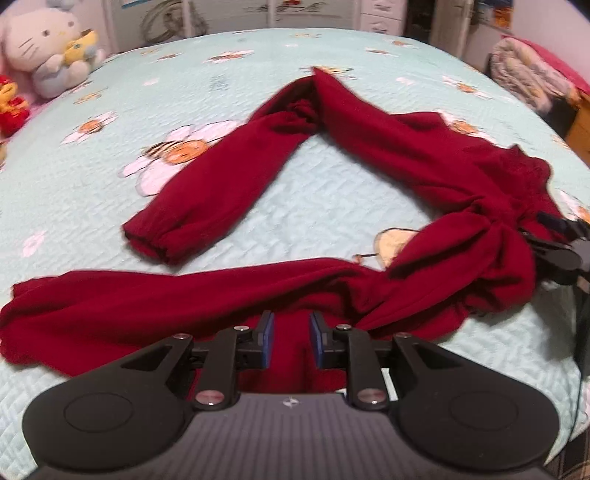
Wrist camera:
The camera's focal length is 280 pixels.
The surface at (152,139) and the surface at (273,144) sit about 227 mm from each other.
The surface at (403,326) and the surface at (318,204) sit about 156 mm from each other.
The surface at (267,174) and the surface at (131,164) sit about 224 mm from each other.
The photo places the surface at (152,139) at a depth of 393 mm.
